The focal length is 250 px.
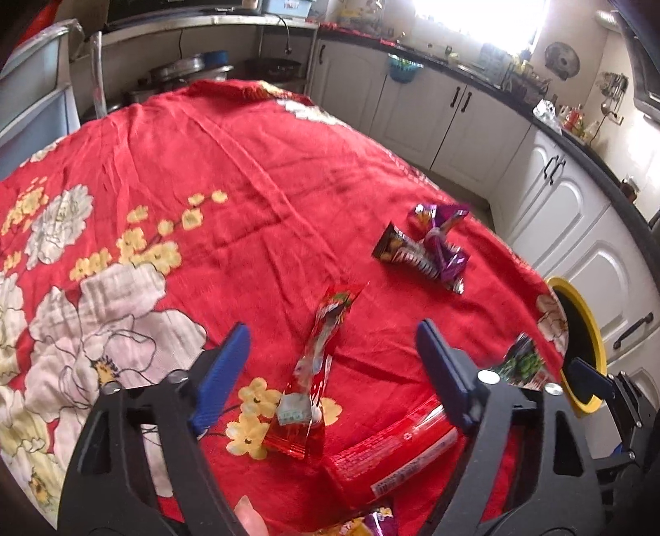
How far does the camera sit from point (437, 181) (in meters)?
1.410

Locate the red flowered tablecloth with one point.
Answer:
[206,173]

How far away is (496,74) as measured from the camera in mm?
1066

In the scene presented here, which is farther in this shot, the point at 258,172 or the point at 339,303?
the point at 258,172

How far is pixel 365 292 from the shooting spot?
0.178 meters

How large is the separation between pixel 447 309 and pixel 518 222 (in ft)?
3.586

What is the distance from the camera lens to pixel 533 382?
133mm

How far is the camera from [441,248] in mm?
196

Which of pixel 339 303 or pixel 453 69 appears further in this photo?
pixel 453 69

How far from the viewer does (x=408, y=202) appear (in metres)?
0.255

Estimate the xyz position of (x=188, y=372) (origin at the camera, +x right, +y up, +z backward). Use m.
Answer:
(-0.048, -0.037, -0.071)

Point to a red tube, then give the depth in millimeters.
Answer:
(392, 458), 93 millimeters

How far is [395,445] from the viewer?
99 mm

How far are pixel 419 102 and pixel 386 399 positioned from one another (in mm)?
1425

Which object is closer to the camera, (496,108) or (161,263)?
(161,263)

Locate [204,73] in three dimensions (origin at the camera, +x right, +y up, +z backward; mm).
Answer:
(-427, 646, -606)

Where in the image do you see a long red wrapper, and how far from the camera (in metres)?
(317, 371), 0.123 metres

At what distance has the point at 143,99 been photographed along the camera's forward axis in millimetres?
582

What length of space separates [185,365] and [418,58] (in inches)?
57.38

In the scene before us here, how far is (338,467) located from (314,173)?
24.1 centimetres
